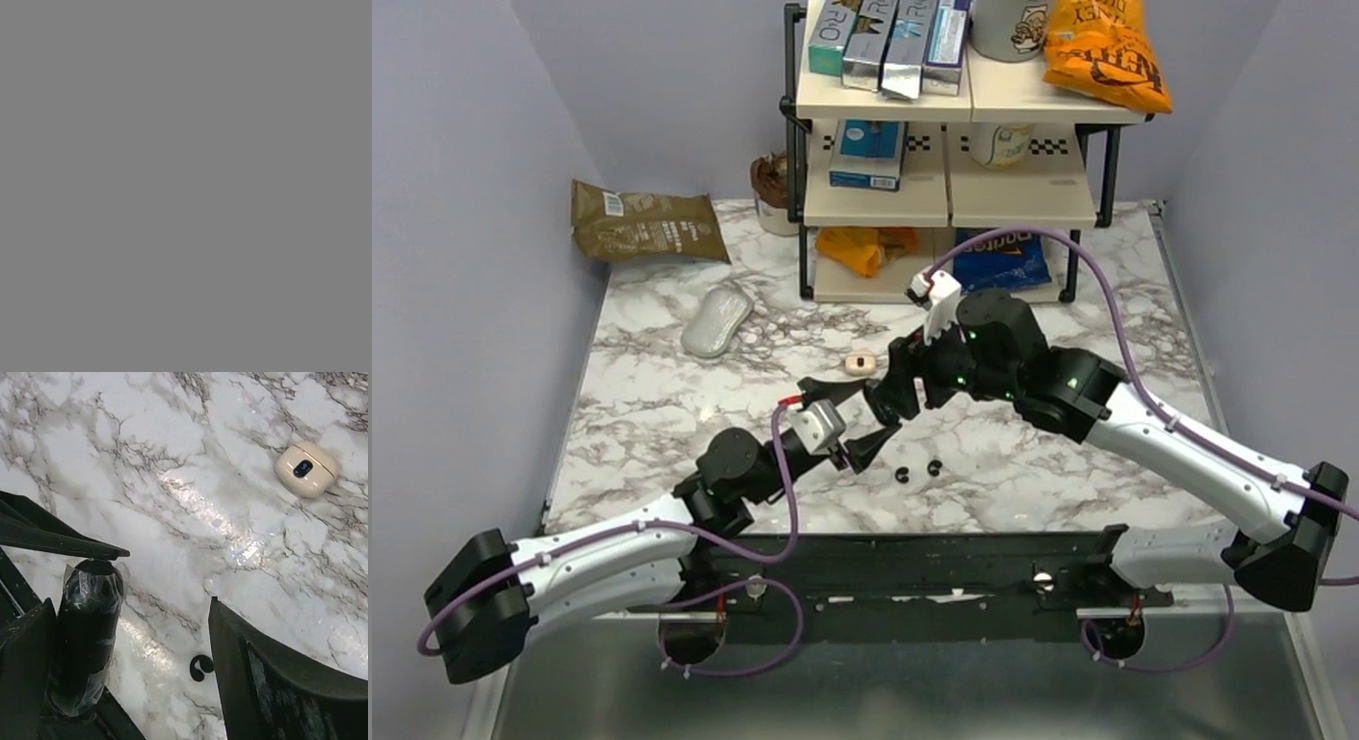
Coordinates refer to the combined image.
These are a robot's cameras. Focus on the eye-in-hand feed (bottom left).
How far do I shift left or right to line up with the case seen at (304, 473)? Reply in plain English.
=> About 15.6 cm to the right.
